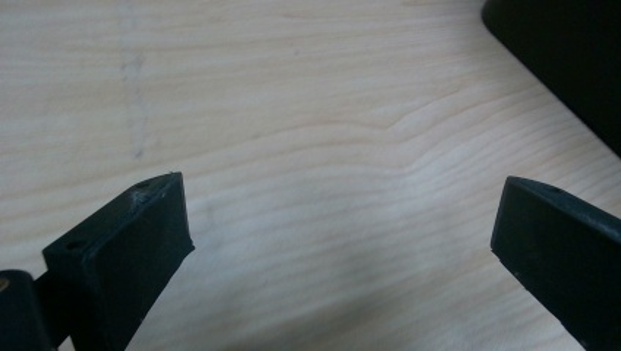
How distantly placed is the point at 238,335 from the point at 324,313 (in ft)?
0.103

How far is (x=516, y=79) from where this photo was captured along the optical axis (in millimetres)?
198

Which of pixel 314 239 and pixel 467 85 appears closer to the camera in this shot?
pixel 314 239

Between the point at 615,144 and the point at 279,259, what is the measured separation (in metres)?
0.189

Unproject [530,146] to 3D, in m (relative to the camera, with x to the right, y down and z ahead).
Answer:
(0.118, -0.015, 0.169)

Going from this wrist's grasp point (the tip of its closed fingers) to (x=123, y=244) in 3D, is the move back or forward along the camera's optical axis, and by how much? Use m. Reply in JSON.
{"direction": "back", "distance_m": 0.050}

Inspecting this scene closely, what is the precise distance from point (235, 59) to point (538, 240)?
0.567ft

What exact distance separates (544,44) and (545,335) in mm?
168

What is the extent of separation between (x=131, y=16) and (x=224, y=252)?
0.174 meters

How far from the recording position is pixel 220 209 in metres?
0.135

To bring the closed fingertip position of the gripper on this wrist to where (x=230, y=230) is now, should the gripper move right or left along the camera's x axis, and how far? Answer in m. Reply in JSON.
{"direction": "left", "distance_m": 0.042}

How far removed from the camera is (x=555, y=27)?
184 mm

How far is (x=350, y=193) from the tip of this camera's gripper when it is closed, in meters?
0.032

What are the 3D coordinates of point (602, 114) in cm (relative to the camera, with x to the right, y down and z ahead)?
(16.0, -3.4, 17.3)

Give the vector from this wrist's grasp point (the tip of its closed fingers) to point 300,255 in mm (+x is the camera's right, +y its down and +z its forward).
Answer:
(-13, 24, 14)

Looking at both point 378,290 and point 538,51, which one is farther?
point 538,51

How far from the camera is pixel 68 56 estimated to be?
0.179 m

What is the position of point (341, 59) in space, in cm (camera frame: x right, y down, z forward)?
(1.9, -7.2, 19.6)

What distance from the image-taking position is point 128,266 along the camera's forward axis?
6.5cm

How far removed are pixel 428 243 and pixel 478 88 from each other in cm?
11.2

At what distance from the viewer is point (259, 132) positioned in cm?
16.0

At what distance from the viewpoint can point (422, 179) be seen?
0.152 meters

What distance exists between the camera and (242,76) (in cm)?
18.1

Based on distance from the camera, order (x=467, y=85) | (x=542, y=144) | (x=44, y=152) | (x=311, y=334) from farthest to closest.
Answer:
(x=467, y=85)
(x=542, y=144)
(x=44, y=152)
(x=311, y=334)

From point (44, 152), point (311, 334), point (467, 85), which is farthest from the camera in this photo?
point (467, 85)

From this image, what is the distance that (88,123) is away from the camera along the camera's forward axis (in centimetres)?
15.5

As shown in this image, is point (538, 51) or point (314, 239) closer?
point (314, 239)
